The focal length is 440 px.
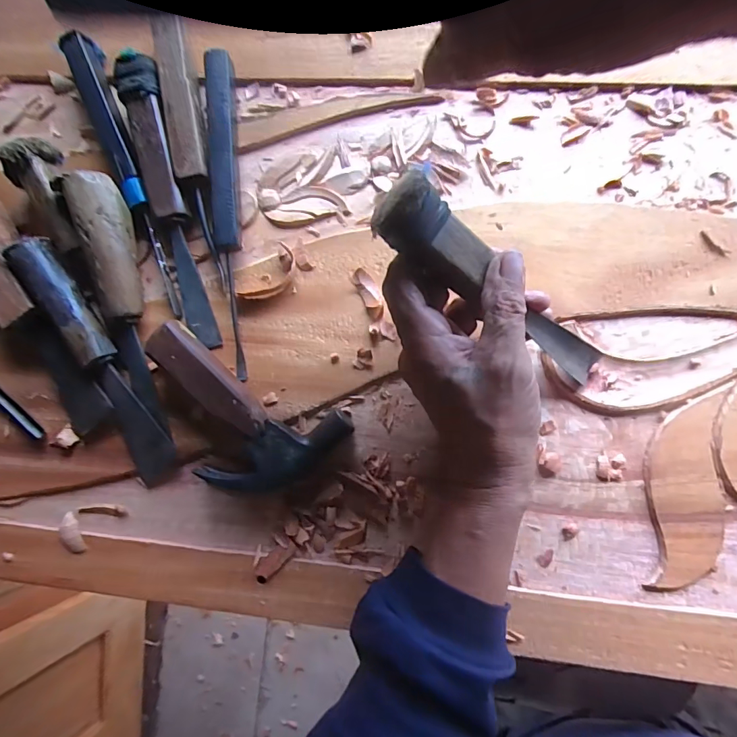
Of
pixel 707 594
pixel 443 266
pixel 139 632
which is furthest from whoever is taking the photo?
pixel 139 632

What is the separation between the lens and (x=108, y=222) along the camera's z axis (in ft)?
1.03

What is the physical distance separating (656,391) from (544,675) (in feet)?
0.74

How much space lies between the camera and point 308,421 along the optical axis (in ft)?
1.09

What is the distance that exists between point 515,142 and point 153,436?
13.67 inches

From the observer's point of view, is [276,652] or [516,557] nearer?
[516,557]

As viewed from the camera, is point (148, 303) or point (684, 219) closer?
point (684, 219)

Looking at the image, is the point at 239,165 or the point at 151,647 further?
the point at 151,647

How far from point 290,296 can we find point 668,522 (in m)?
0.31

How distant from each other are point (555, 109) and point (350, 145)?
0.15 meters

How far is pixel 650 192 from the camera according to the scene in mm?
315

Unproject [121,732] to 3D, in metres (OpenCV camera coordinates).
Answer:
(-0.646, 0.954, 1.159)

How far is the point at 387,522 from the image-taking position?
32.4cm

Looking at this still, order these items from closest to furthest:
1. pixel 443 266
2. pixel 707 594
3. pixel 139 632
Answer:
pixel 443 266 < pixel 707 594 < pixel 139 632

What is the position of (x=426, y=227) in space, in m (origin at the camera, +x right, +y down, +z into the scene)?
(0.031, -0.076, 0.239)

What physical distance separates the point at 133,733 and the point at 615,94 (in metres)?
1.67

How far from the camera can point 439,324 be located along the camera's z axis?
0.26 meters

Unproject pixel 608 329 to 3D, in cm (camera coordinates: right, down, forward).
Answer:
(17.0, -2.7, 31.4)

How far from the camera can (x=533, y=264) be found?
0.32 meters

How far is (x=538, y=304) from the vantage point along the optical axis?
11.02 inches

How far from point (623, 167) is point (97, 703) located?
1509mm

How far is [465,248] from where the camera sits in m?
0.25

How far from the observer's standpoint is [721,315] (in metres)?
0.31
